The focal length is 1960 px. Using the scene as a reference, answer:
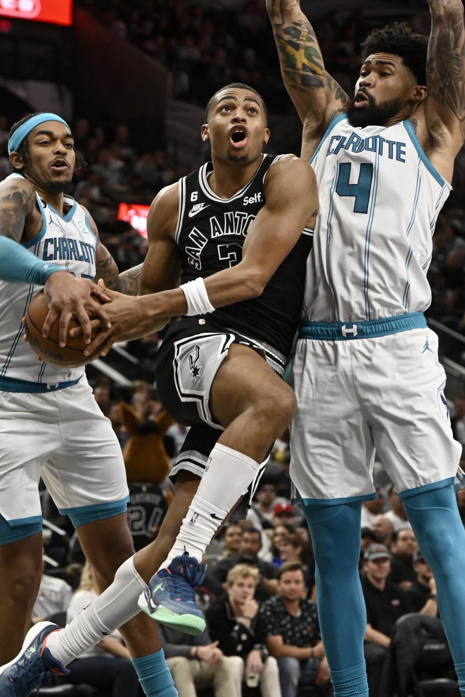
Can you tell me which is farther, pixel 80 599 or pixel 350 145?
pixel 80 599

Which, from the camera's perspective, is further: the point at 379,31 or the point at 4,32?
the point at 4,32

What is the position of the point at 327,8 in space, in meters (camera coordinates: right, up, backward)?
(2.42, 8.70, -50.09)

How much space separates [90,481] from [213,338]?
4.98 ft

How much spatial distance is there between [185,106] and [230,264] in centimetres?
3681

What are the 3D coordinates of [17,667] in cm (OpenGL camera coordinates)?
(-89, -132, -811)

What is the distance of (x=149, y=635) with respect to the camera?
909 centimetres

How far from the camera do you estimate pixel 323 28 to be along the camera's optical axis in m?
48.4

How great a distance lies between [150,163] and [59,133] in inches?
1209

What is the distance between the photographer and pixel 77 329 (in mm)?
7274

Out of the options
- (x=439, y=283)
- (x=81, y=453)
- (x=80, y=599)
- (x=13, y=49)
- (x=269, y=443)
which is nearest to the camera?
(x=269, y=443)

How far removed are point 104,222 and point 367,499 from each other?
2499 centimetres

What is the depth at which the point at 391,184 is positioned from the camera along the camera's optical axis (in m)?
8.38

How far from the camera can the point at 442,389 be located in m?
8.28

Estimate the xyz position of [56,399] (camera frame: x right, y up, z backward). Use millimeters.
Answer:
(-820, -238, -9111)

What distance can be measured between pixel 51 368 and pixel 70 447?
1.27 feet

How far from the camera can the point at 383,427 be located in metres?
8.14

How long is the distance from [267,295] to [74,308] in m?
1.39

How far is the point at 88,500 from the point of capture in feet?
30.2

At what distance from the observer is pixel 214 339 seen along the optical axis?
7.98m

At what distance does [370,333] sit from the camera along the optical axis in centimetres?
826

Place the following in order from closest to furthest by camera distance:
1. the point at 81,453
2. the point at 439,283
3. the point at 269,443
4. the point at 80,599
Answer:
the point at 269,443 < the point at 81,453 < the point at 80,599 < the point at 439,283
